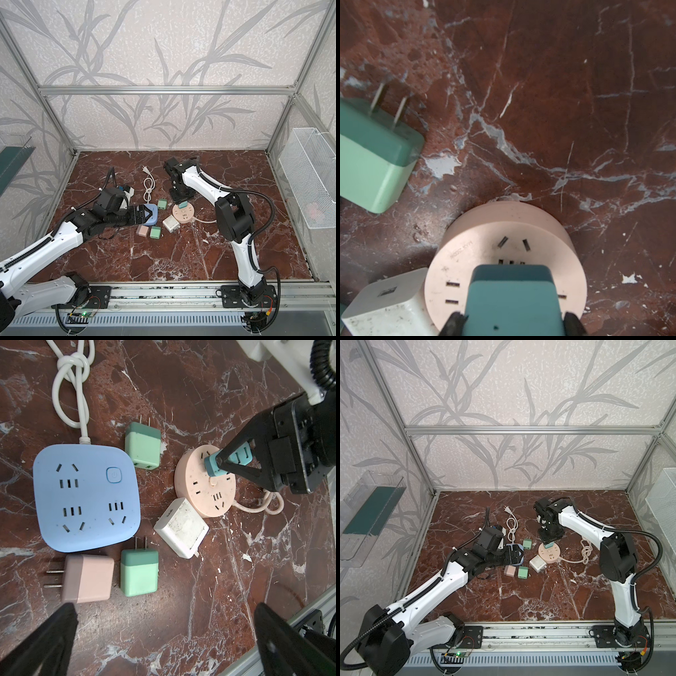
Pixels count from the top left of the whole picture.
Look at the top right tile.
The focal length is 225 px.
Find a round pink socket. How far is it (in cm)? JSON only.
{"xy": [492, 225], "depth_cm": 12.4}
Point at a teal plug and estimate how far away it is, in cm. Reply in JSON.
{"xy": [510, 293], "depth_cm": 9.9}
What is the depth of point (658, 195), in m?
0.15
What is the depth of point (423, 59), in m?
0.12
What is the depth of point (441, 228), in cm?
15.6
